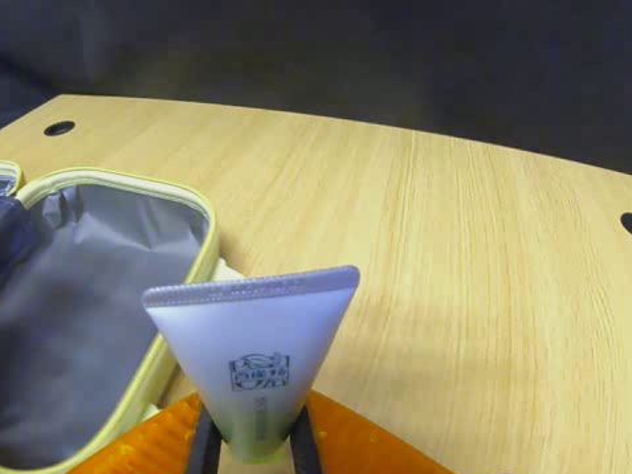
**Question:** From the camera's point of view, is the spot at column 456, row 352 more than 18 centimetres away?
**Answer:** Yes

**Question:** From the camera's point of view, is the spot at column 453, row 450 more than 50 centimetres away?
**Answer:** No

**Question:** From the camera's point of view, is the spot at column 187, row 151 more than 30 centimetres away?
**Answer:** Yes

**Question:** From the camera's point of view, is the spot at column 538, row 37 more than 29 centimetres away?
**Answer:** Yes

**Question:** From the camera's point of view, is the spot at column 563, row 199 more than 30 centimetres away?
**Answer:** Yes

**Question:** From the camera's point of view, is the spot at column 178, row 201 more than 20 centimetres away?
**Answer:** Yes

